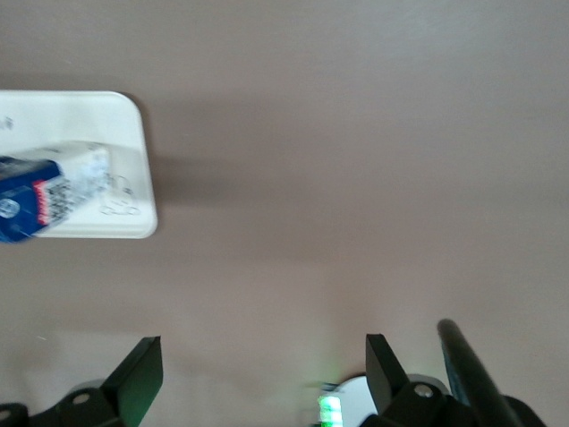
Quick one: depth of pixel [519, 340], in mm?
614 mm
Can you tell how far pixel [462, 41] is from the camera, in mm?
427 mm
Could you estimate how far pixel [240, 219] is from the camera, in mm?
538 mm
